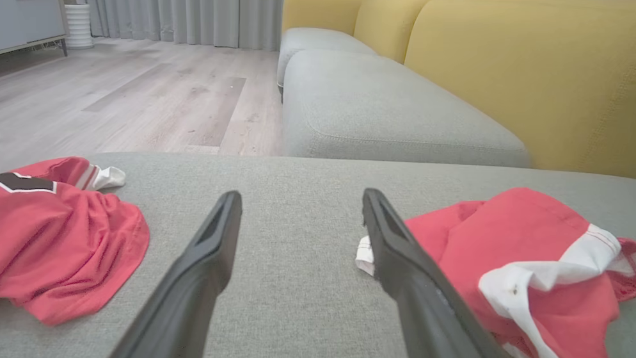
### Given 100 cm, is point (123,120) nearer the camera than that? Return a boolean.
false

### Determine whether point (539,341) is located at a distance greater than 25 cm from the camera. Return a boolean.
false

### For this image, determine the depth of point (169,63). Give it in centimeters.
250.9 cm

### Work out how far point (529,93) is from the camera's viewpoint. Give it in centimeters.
82.8 cm

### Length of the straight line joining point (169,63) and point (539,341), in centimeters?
290.8 cm

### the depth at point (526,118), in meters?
0.832 m

